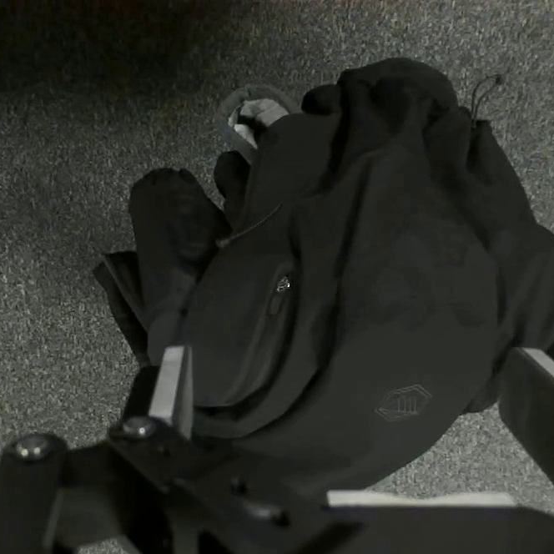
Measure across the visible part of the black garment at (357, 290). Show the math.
Physical size: about 34.4 cm
Opposite edges: (263, 138), (444, 431)
Size in the image = sqrt((444 - 263)^2 + (431 - 138)^2) = 344 px
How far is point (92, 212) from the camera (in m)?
1.220
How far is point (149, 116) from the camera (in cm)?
115.7
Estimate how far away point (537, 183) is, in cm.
135.4
